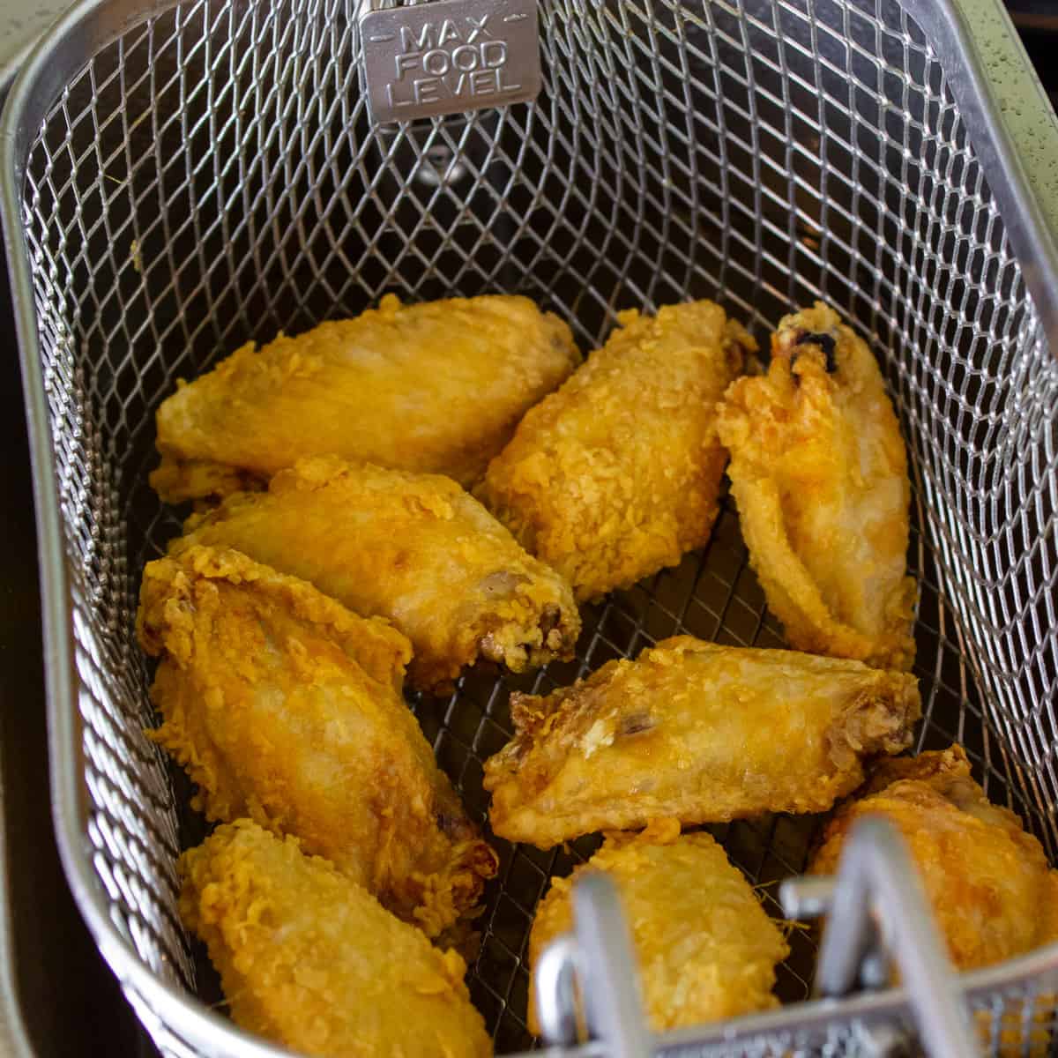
Q: Can you tell how far the breaded chicken piece seen at x=694, y=741 is from the camera?
A: Approximately 402 millimetres
Q: How wide is the breaded chicken piece seen at x=694, y=741, for grasping purposes?
A: Approximately 38 millimetres
Q: how long is the thing, the breaded chicken piece seen at x=694, y=741
A: Approximately 92 millimetres
